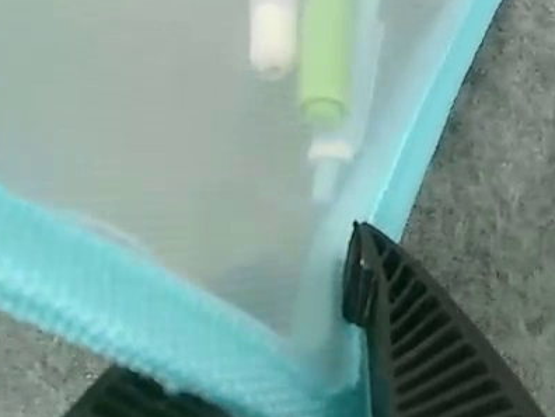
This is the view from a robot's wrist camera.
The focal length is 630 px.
Depth to pixel (496,18), please. Roughly is fine. Answer: The depth is 19 cm.
Find the distance between pixel (527,84) and the camera. Roughly is fine. Answer: 19 cm, roughly.
distance camera pixel (516,188)
Roughly is fine. Answer: I'd estimate 19 cm.
Range to pixel (509,200)? Roughly is fine. Answer: I'd estimate 19 cm.
Range to pixel (522,326)? Roughly is fine. Answer: That's 19 cm.
